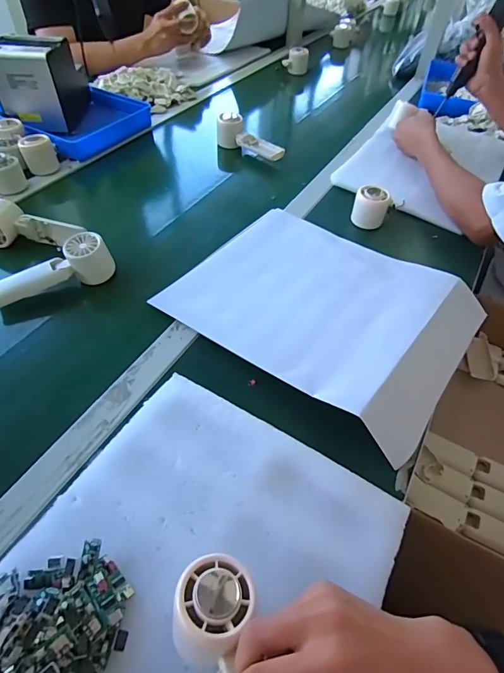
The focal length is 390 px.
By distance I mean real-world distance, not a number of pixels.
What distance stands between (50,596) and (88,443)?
14.9 centimetres

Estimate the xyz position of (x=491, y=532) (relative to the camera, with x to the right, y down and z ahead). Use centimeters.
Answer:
(33.1, 27.1, 54.0)

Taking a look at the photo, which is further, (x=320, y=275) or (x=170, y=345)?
(x=320, y=275)

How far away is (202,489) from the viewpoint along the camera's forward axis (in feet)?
1.195

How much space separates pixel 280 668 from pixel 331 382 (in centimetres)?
27.2

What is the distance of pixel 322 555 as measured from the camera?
0.334 meters

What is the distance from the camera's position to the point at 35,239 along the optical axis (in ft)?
2.025

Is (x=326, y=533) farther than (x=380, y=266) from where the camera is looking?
No

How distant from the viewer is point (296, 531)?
1.132 feet

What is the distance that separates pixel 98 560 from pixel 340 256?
1.633 ft

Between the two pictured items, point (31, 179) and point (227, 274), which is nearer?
point (227, 274)

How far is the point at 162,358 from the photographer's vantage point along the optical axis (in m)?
0.489

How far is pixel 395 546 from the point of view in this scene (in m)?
0.344

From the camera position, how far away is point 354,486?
0.375 m

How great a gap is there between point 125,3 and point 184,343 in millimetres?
1233

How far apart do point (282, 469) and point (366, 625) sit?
154 millimetres

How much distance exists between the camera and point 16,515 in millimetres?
369

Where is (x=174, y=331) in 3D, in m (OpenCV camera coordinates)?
(-0.103, -0.007, 0.515)

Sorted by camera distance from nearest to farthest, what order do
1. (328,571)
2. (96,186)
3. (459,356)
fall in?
1. (328,571)
2. (459,356)
3. (96,186)

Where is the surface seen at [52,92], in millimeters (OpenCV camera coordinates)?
(-394, -482, 772)

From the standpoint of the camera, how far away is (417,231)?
0.689 metres

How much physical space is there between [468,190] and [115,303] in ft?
1.967

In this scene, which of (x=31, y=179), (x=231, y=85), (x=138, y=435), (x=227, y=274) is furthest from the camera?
(x=231, y=85)
